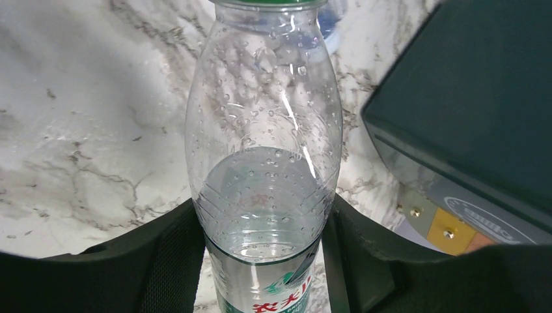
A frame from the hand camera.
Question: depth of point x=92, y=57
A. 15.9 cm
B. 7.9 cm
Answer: A

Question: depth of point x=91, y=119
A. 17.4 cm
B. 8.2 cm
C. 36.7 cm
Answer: A

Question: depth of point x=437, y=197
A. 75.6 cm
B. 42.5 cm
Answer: B

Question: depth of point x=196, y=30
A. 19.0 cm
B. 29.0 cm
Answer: A

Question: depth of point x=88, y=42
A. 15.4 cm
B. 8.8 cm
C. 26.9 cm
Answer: A

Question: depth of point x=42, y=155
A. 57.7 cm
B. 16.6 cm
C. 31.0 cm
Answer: B

